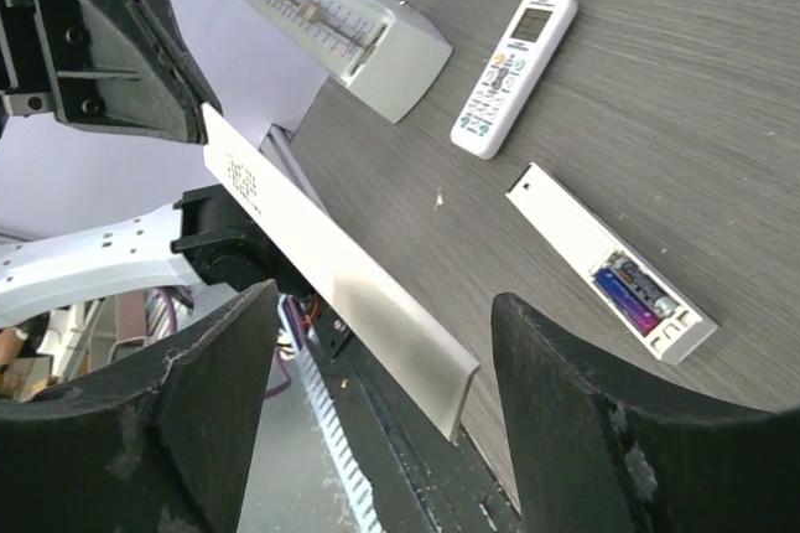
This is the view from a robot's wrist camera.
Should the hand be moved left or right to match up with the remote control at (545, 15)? right
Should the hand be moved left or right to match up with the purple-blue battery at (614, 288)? right
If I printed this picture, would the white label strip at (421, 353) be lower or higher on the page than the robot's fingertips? In the picture, the white label strip at (421, 353) appears lower than the robot's fingertips.
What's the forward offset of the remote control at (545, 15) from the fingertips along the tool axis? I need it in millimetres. It's 292 millimetres.
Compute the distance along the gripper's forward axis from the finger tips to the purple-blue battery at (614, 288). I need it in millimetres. About 82 millimetres.
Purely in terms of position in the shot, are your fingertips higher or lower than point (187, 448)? In the shot, the fingertips appear higher than point (187, 448).
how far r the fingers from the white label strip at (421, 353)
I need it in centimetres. That's about 2.6 centimetres.
